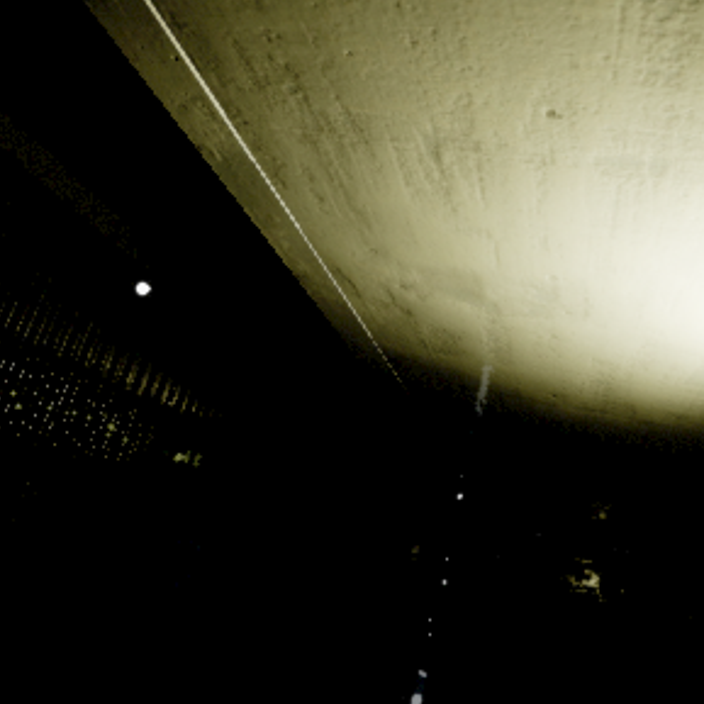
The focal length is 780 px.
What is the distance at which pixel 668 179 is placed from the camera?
9.60ft

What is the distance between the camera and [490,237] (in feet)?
12.7

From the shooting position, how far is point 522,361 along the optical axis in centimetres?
572

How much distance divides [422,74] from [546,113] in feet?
1.56

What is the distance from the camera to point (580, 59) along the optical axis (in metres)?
2.44

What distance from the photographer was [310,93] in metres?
3.13

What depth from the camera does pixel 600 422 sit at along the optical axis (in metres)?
6.87

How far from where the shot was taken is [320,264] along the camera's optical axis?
16.0ft

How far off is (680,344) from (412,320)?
6.04 feet

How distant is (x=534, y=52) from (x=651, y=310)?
218 cm

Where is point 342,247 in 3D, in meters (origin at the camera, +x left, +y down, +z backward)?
(0.02, -0.61, -4.54)

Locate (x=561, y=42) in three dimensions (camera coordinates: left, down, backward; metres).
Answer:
(-0.68, -1.01, -2.39)

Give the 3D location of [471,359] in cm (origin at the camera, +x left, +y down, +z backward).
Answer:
(-96, 5, -600)

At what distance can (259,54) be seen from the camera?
298cm

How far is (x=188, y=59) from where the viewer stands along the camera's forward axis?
3.16m
